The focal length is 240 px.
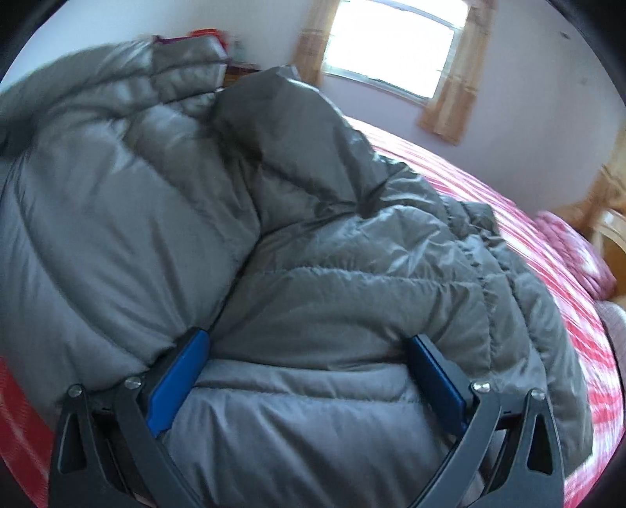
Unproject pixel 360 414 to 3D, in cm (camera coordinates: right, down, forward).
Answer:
(2.0, 5.4, 7.5)

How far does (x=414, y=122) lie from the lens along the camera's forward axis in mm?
1605

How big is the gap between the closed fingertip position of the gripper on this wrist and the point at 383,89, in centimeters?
219.4

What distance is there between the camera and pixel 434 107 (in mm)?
1449

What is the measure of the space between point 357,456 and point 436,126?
2.200 metres

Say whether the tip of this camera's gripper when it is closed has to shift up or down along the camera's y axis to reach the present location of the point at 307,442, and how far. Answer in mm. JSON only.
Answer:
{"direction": "down", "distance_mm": 22}

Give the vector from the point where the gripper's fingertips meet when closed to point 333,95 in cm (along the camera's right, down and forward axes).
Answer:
(23.6, -155.5, 159.1)

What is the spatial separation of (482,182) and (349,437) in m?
2.267

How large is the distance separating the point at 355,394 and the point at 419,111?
2.184 m

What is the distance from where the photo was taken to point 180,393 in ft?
0.231

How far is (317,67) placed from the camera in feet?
4.924

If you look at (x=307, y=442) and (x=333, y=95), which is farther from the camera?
(x=333, y=95)

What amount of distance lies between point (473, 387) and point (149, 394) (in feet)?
0.350

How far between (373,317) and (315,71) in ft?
7.256

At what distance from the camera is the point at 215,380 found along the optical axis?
0.085m

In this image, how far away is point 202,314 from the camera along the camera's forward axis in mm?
99

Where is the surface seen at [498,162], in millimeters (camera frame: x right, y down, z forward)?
(1642, -901, 1416)

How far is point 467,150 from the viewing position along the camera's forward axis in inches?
59.43

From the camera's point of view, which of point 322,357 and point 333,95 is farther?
point 333,95

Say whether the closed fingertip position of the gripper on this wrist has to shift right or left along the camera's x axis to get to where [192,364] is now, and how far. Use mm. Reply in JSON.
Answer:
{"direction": "left", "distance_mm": 46}

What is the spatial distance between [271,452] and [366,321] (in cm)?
6.5

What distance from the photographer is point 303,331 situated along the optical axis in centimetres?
9.6

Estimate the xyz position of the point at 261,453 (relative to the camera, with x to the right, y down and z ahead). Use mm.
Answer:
(-15, 62, 61)

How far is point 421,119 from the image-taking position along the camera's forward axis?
5.108 ft

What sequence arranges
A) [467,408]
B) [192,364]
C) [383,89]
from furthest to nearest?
[383,89], [192,364], [467,408]

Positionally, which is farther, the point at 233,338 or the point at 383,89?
the point at 383,89

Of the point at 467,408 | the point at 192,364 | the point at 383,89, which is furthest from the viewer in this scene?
the point at 383,89
